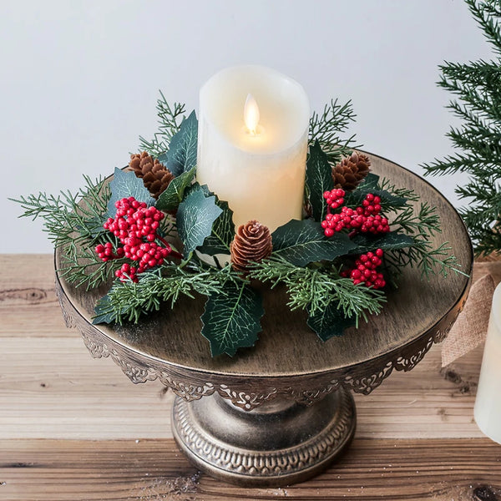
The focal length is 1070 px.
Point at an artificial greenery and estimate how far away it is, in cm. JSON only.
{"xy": [217, 231], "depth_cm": 75.2}
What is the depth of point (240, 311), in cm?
73.1
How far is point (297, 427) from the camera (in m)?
0.89
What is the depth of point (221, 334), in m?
0.71
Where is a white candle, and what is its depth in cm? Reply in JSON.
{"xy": [254, 144], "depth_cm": 74.6}
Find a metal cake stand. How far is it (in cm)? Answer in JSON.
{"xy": [282, 369], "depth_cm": 71.2}
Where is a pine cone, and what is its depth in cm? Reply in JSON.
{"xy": [250, 245], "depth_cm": 72.4}
